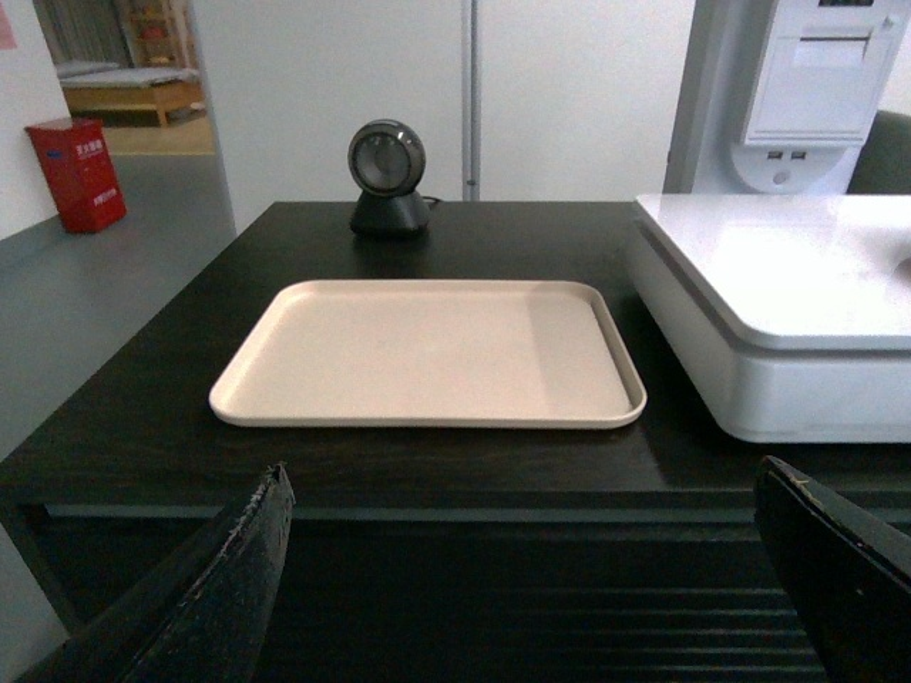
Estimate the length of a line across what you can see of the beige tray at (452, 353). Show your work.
True span: about 30.6 cm
Edges: (237, 351), (628, 355)
Span in the image = sqrt((628 - 237)^2 + (355 - 351)^2) = 391 px
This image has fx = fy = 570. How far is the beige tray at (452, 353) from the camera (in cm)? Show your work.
Distance = focal length * true span / span in the image = 570 * 30.6 / 391 = 44.6 cm
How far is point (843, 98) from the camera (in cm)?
54.8
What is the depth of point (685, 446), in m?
0.371
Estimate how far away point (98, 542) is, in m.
0.363
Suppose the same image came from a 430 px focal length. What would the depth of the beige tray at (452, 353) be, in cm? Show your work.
Distance = focal length * true span / span in the image = 430 * 30.6 / 391 = 33.7 cm
